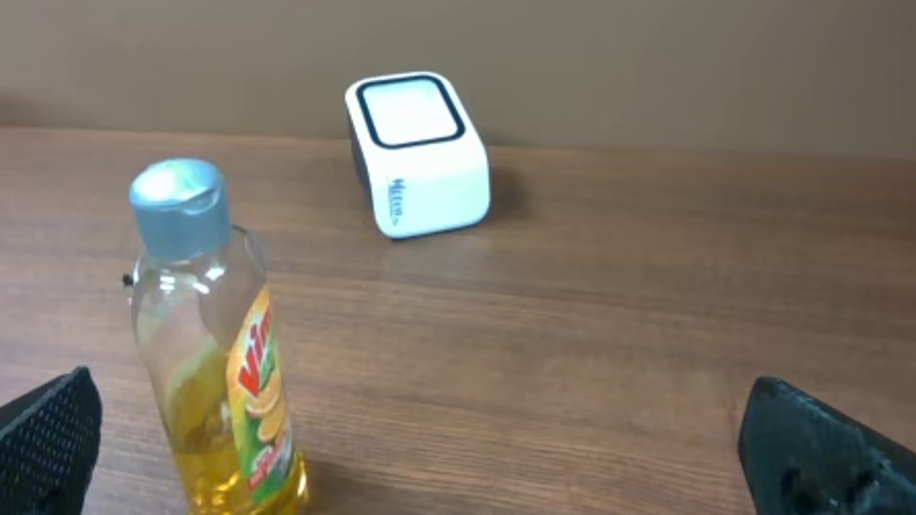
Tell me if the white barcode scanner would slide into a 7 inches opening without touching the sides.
Yes
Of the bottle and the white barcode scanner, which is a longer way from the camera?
In this photo, of the bottle and the white barcode scanner, the more distant one is the white barcode scanner.
